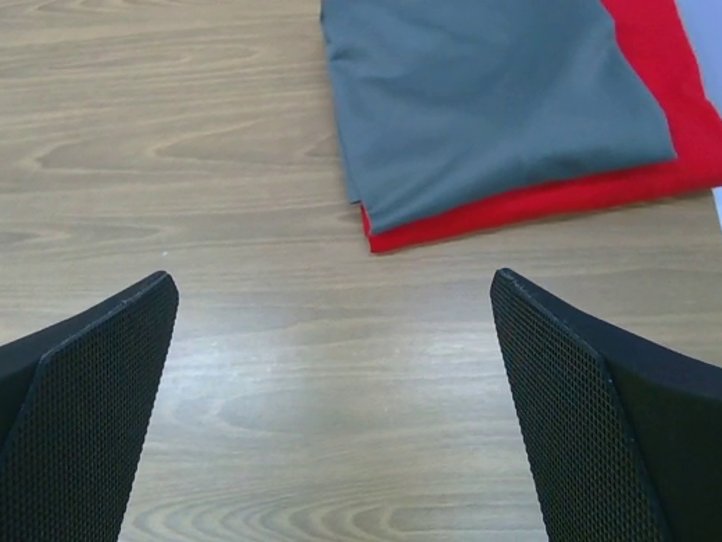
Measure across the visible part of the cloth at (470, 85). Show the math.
Physical size ≈ 20.8 cm
Edges: (337, 119), (619, 49)
Apparent size = √((619 - 337)² + (119 - 49)²) = 291 px
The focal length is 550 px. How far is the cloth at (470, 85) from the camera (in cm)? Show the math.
Distance from the camera = focal length · physical size / apparent size = 550 · 20.8 / 291 = 39.3 cm
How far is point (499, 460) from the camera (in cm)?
35.6
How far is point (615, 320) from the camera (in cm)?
38.0
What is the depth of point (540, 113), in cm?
36.4
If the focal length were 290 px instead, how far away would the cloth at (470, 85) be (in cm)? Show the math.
Distance from the camera = focal length · physical size / apparent size = 290 · 20.8 / 291 = 20.7 cm
